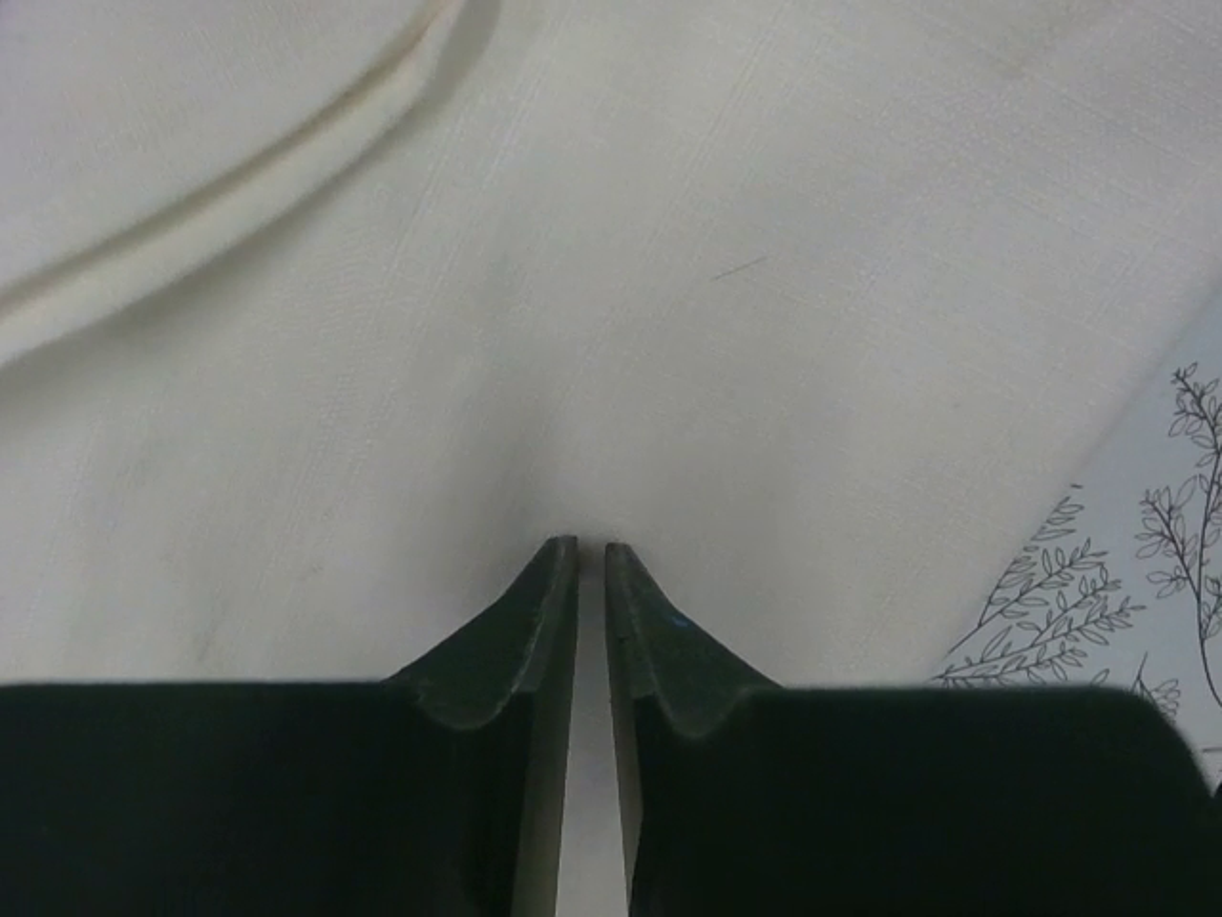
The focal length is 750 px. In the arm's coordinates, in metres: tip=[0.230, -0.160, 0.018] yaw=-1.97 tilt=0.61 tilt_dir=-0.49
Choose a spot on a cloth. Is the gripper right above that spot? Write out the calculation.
Cloth: pixel (778, 295)
Going straight down, the gripper lands at: (589, 555)
Offset right in the picture: about 0.034 m
Offset up in the picture: about 0.051 m
Picture right, in the arm's axes = (cos(yaw), sin(yaw)) = (cos(-1.97), sin(-1.97)) = (-0.389, -0.921)
Picture up, in the arm's axes = (-sin(yaw), cos(yaw)) = (0.921, -0.389)
Move = offset right * picture right + offset up * picture up = 0.034 * (-0.389, -0.921) + 0.051 * (0.921, -0.389) = (0.034, -0.051) m
Goal = tip + move = (0.230, -0.160) + (0.034, -0.051) = (0.264, -0.211) m
Distance to move = sqrt(0.034^2 + (-0.051)^2) = 0.061 m
Lined up (within 0.02 m)? 0.061 >= 0.02, so no
